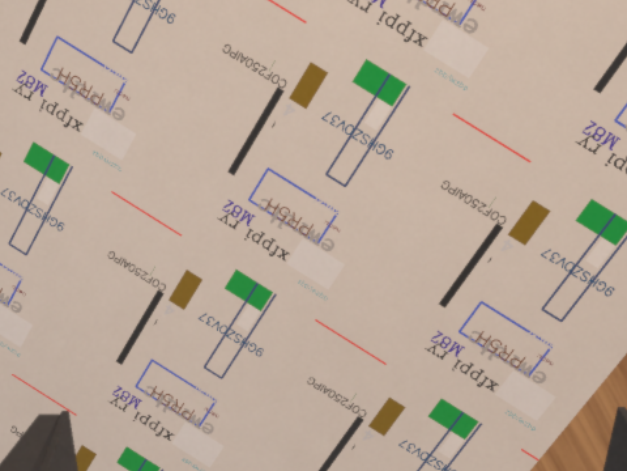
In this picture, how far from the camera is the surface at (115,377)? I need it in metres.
about 0.234 meters

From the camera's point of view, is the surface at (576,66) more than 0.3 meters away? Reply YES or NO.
NO

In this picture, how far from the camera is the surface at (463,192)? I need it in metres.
about 0.208 meters

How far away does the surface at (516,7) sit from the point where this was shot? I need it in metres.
about 0.195 meters

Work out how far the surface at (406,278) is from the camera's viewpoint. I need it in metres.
about 0.216 meters

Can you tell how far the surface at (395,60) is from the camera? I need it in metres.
about 0.201 meters

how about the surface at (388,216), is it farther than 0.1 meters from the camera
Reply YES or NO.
YES

